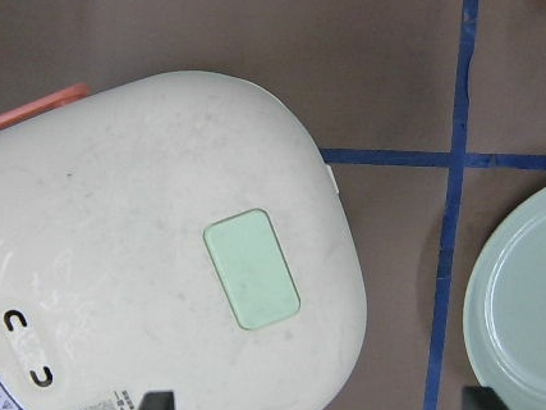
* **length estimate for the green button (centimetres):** 4.5
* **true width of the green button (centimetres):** 2.6
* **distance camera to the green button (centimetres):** 22.4
